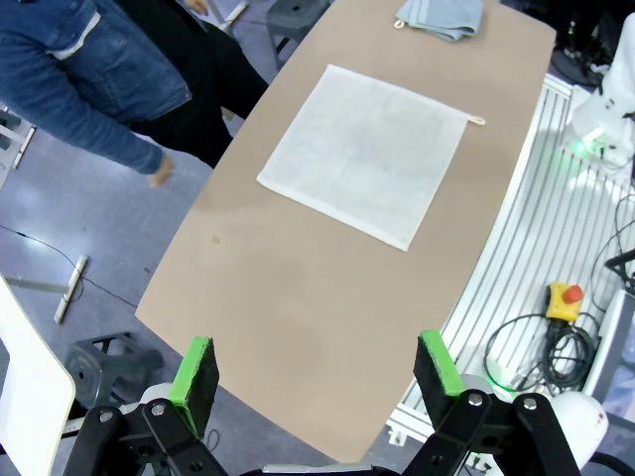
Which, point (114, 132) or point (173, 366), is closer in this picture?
point (114, 132)

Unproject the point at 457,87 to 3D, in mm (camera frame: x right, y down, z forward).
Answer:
(322, -360, 728)

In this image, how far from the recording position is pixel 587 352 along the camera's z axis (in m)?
0.658

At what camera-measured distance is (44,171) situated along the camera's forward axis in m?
2.178

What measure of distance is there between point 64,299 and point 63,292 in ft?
0.272

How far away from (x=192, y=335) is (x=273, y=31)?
145.6cm

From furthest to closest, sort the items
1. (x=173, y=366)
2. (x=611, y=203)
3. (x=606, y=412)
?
(x=173, y=366) → (x=611, y=203) → (x=606, y=412)

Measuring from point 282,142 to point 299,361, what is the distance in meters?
0.471

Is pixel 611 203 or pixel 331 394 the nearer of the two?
pixel 331 394

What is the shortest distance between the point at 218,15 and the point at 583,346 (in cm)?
243.6

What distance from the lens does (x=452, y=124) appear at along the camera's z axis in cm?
71.3

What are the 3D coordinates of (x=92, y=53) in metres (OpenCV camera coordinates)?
(-0.415, -0.355, 0.505)

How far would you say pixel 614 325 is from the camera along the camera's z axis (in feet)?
2.015

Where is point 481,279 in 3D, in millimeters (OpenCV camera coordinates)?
(379, 79, 769)

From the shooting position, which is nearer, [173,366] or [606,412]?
[606,412]

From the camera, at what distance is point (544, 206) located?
0.769 meters

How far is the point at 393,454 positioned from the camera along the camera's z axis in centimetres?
135.1

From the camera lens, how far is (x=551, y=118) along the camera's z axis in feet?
2.643

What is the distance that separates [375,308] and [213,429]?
1.328 metres

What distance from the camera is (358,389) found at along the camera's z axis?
64.6 cm

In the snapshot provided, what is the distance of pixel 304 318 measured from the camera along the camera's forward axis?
69.5 centimetres

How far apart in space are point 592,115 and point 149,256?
2.001 m

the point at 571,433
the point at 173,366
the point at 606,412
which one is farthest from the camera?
the point at 173,366
